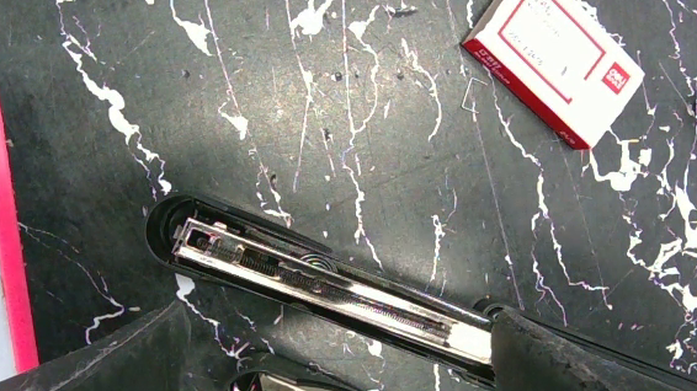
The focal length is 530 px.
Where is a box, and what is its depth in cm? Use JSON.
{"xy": [547, 51], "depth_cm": 20.7}
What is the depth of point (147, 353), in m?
0.120
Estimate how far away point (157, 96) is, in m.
0.189
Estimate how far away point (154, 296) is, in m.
0.200
